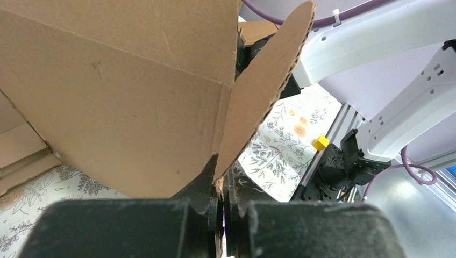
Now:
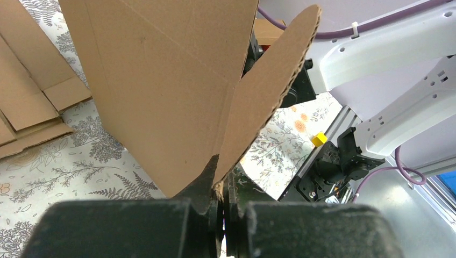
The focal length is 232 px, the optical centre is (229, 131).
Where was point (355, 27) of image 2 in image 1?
moved
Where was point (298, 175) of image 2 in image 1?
[302, 183]
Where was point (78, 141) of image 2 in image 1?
[65, 174]
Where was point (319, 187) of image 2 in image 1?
[325, 195]
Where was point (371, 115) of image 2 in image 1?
[372, 114]
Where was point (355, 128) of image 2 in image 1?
[356, 130]
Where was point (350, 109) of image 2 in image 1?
[350, 107]
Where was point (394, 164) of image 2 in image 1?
[401, 162]
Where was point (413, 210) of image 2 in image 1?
[425, 208]
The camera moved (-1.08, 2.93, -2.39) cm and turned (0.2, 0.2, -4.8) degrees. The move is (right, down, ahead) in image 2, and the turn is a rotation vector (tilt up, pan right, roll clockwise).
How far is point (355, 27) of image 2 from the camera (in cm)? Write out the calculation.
Match in image 1: it moved, so can't triangulate
Depth by eye ≈ 26.6 cm
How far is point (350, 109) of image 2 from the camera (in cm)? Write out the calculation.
Match in image 1: (350, 107)
Lens distortion: small
With the camera's turn undone = (350, 107) rotated by (-0.2, -0.2, 4.8) degrees = (350, 118)
Disparity in y = 118 - 109 = 9 px, too small to triangulate
Depth by eye ≈ 76.2 cm
